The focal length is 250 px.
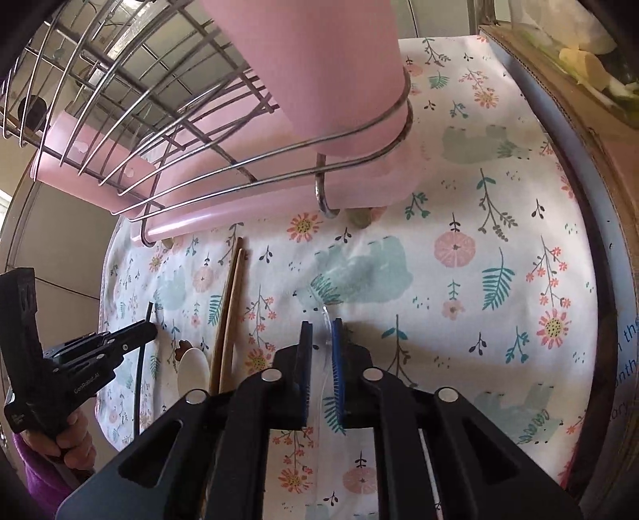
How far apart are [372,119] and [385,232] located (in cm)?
6.7

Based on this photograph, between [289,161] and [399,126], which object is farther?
[289,161]

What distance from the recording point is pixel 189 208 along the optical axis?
0.154 m

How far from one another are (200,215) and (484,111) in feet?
0.707

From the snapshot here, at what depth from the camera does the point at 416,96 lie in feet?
0.491

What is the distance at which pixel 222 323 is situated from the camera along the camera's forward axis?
0.492 ft

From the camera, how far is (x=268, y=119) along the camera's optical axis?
14.3 centimetres

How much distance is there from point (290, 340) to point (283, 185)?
0.087 m

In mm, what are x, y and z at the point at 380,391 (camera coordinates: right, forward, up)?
(19, 70, -41)

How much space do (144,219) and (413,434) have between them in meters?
0.240

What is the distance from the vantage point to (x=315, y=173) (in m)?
0.114

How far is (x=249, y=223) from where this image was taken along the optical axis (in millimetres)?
172

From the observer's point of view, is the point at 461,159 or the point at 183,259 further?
the point at 183,259

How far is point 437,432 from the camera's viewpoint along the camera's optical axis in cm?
5.6

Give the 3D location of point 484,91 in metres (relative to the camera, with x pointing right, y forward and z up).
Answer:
(0.127, 0.124, 0.134)

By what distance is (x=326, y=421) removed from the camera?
0.117 meters

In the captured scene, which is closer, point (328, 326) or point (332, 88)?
point (332, 88)
